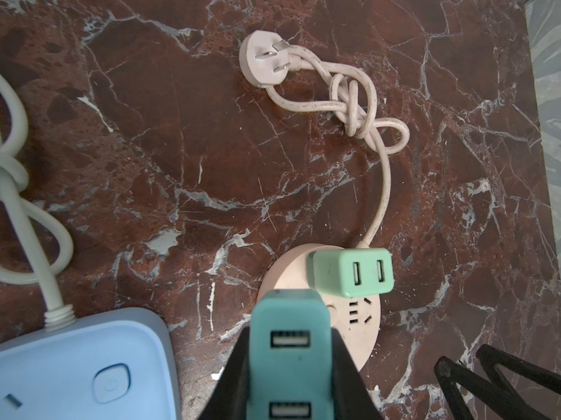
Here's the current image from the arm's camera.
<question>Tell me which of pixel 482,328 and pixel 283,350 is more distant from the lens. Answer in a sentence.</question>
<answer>The farther one is pixel 482,328.</answer>
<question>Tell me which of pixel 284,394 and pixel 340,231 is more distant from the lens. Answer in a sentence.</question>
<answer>The farther one is pixel 340,231.</answer>
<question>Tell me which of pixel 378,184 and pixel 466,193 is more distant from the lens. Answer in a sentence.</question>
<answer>The farther one is pixel 466,193.</answer>
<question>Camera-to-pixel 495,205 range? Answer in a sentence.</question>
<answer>It's roughly 30.8 cm from the lens.</answer>
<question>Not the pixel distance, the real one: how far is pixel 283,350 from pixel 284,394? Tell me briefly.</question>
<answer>About 1.2 cm.</answer>
